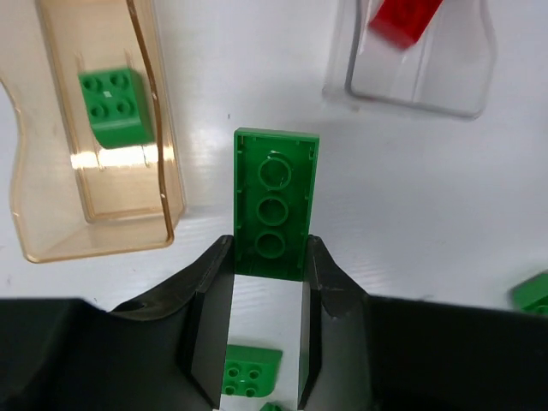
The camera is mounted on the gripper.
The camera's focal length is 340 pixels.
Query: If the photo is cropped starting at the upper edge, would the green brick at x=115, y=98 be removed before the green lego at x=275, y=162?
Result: Yes
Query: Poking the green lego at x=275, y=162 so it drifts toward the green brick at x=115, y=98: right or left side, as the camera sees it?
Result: Right
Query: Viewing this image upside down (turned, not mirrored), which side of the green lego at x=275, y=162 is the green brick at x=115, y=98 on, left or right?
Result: Right
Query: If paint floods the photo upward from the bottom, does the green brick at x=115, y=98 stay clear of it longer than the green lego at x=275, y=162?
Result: Yes
